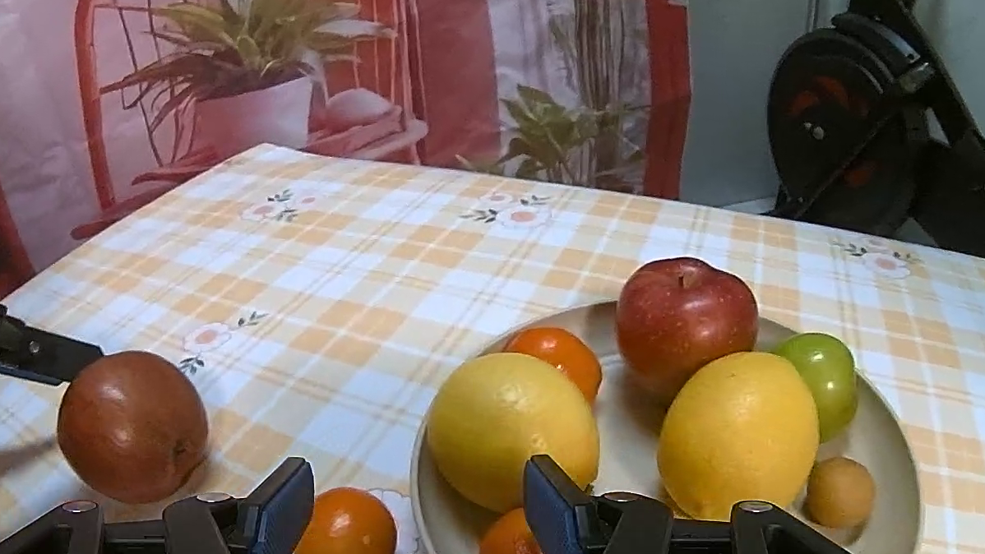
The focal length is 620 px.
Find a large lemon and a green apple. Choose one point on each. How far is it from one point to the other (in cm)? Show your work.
Large lemon: pixel (508, 408), depth ≈ 19.6 cm
Green apple: pixel (823, 360), depth ≈ 19.6 cm
Difference across the image ≈ 12.5 cm
Depth difference = 19.6 - 19.6 = 0.0 cm
Total distance = √(difference across the image² + depth difference²) = √(12.5² + 0.0²) = 12.5 cm
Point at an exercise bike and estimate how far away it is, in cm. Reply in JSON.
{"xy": [859, 90], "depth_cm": 92.5}
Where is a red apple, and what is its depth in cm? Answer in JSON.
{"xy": [682, 311], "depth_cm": 21.7}
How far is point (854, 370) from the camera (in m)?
0.193
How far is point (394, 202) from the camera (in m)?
0.473
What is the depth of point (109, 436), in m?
0.214
